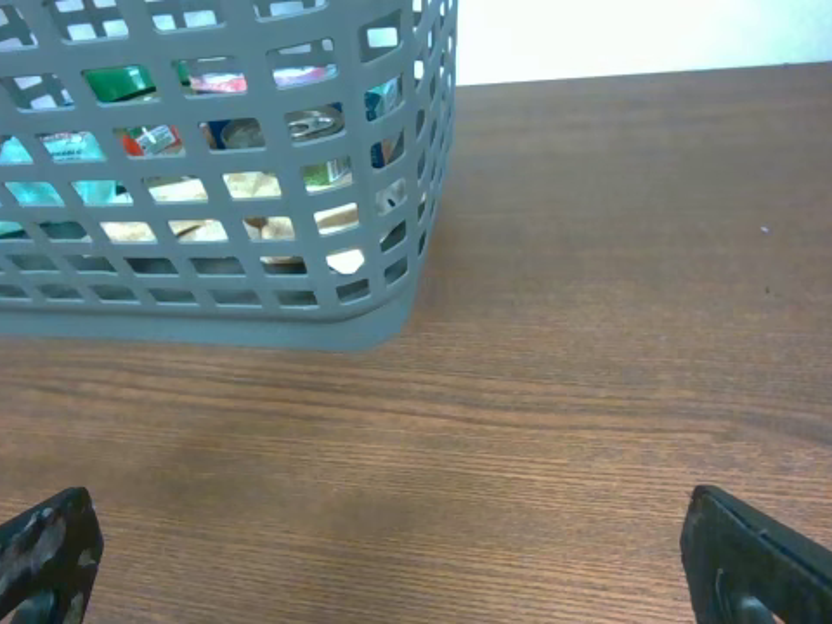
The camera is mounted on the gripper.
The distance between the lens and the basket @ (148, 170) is 231 mm.
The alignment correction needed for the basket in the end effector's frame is 103 mm to the left and 27 mm up.
